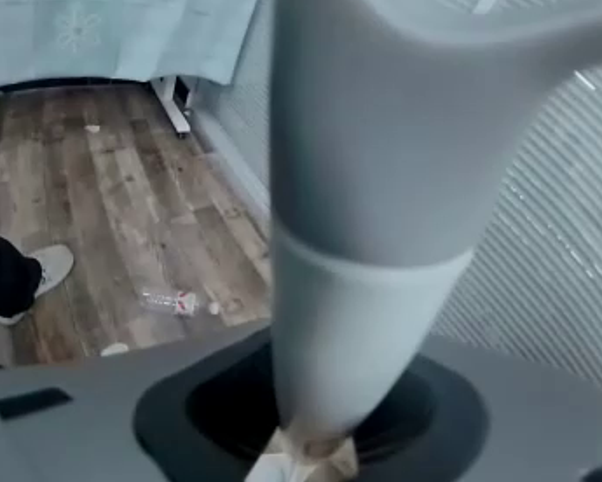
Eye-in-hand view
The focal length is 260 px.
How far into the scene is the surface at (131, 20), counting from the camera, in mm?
Around 594 mm.

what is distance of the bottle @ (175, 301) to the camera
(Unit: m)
0.789 m, roughly.

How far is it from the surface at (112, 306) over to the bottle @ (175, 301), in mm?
I get 185 mm.

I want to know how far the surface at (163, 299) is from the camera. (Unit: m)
I'd estimate 0.775 m.

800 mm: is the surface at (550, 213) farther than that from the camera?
no

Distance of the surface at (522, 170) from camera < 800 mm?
yes

